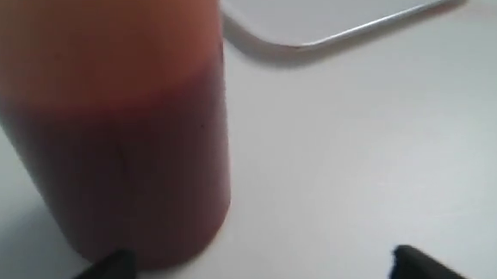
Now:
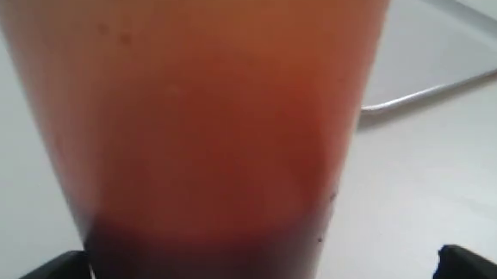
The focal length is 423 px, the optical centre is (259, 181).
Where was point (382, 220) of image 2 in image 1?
[310, 140]
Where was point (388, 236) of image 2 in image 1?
[312, 153]
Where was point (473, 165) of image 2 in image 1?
[401, 93]
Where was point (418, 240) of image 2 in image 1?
[339, 156]
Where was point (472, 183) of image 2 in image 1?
[398, 108]
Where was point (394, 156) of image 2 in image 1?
[328, 87]
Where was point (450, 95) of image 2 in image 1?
[390, 32]
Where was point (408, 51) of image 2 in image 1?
out of view
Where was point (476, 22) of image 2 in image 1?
out of view
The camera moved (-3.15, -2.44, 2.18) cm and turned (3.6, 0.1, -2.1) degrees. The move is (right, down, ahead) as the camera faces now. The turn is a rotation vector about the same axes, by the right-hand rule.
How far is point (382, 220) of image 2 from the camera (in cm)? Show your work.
In image 1: (310, 140)
Lens distortion: small
Without the rotation = (310, 140) rotated by (-3.6, -0.1, 2.1) degrees = (310, 169)
Disparity in x = 310 − 382 = -72 px
Pixels from centre = 310 − 259 = 51 px
Depth = (focal length × move right − pixels from centre × move ahead) / disparity = (423 × (-3.15) − 51 × 2.18) / (-72) = (-1332.45 − 111.18) / (-72) = -1443.63 / (-72) = 20.1 cm
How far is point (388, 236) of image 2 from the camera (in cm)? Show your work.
In image 1: (312, 153)
Lens distortion: small
Without the rotation = (312, 153) rotated by (-3.6, -0.1, 2.1) degrees = (312, 182)
Disparity in x = 312 − 388 = -76 px
Pixels from centre = 312 − 259 = 53 px
Depth = (focal length × move right − pixels from centre × move ahead) / disparity = (423 × (-3.15) − 53 × 2.18) / (-76) = (-1332.45 − 115.54) / (-76) = -1447.99 / (-76) = 19.1 cm
